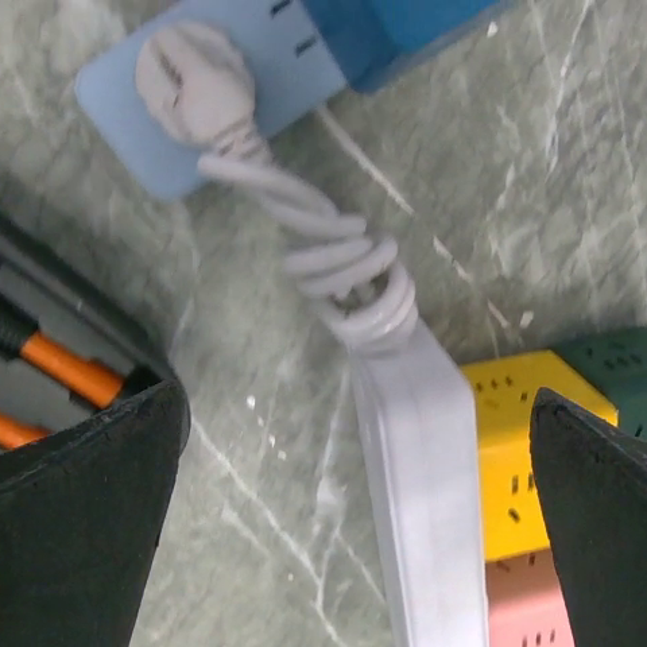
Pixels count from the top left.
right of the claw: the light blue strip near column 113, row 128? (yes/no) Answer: no
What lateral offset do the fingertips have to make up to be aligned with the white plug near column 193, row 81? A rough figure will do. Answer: left 45 millimeters
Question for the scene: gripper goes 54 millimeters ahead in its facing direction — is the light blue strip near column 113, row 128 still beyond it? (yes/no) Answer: yes
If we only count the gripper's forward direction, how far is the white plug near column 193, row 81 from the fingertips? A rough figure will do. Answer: 69 millimeters
